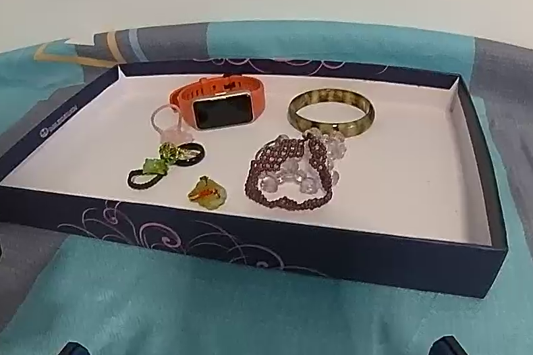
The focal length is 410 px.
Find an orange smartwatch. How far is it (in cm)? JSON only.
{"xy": [226, 100], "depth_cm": 27.6}
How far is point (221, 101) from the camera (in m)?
0.276
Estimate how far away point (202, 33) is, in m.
0.374
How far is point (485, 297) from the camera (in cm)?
16.5
